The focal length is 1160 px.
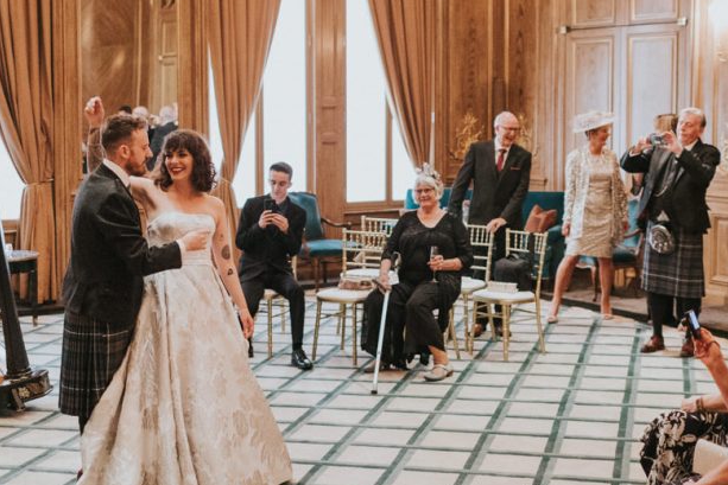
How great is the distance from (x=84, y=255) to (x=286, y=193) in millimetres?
3129

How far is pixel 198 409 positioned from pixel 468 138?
6556mm

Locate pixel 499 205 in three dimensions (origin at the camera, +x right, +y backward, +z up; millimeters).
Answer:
(936, -7946, 254)

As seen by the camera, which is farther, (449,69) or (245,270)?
(449,69)

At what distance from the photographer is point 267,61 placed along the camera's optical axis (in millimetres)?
9756

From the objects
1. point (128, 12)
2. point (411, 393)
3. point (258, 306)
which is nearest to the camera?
point (411, 393)

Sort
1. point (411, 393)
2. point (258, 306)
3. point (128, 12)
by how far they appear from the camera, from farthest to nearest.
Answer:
point (128, 12)
point (258, 306)
point (411, 393)

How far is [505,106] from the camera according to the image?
418 inches

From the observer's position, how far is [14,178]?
351 inches

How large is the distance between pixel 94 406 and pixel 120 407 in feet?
0.35

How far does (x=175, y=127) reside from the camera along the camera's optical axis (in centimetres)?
905

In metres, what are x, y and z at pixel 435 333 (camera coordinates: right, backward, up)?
(0.41, -6.64, -0.52)

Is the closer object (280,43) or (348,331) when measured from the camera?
(348,331)

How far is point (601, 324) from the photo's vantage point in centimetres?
817

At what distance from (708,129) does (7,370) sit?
5.44m

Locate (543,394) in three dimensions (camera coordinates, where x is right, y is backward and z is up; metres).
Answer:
(0.97, -6.26, -0.82)

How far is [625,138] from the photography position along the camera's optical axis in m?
9.59

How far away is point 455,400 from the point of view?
20.2ft

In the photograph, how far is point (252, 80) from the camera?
961cm

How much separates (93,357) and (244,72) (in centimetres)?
547

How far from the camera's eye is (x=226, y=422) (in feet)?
14.9

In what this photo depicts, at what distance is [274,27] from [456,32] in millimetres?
1754

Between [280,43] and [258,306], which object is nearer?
[258,306]
